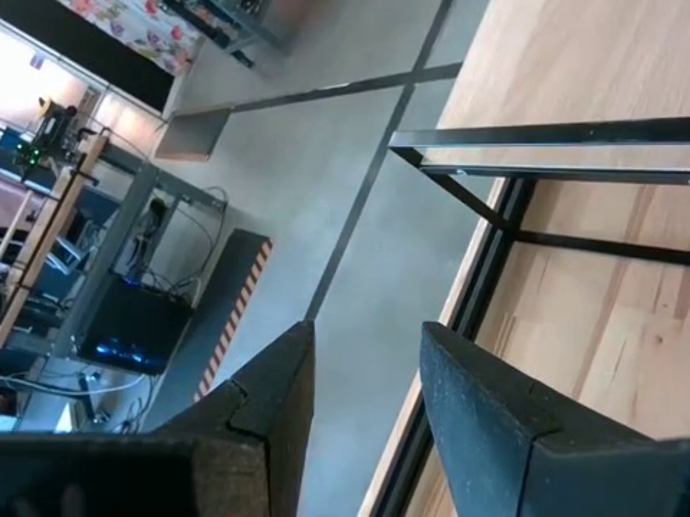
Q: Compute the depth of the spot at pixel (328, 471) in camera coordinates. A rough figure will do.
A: 1.6 metres.
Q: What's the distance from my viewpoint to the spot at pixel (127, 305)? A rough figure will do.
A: 2.6 metres.
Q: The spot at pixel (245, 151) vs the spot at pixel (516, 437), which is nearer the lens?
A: The spot at pixel (516, 437).
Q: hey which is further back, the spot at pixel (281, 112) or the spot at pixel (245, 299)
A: The spot at pixel (281, 112).
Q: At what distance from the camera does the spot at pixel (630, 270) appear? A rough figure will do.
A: 0.3 metres.
